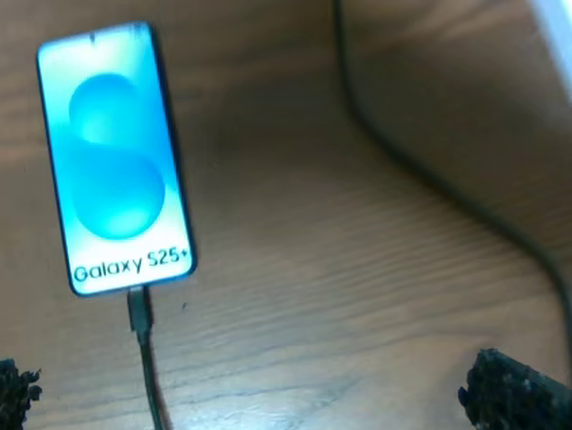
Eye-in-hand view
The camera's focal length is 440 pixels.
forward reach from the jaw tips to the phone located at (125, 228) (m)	0.160
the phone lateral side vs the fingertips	left
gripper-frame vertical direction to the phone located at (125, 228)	down
